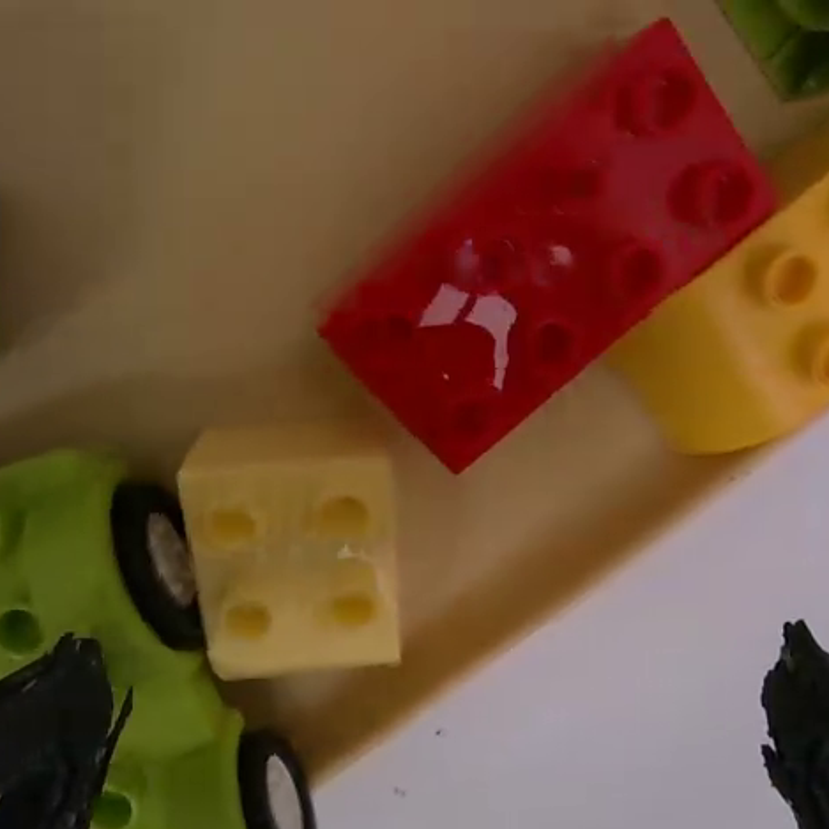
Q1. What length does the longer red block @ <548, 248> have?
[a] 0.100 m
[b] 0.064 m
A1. [b] 0.064 m

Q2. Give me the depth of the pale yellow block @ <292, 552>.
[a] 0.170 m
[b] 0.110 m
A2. [b] 0.110 m

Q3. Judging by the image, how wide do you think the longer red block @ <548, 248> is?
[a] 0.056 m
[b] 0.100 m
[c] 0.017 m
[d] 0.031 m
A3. [d] 0.031 m

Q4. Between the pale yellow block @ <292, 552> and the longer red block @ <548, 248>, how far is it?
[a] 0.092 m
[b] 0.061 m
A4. [b] 0.061 m

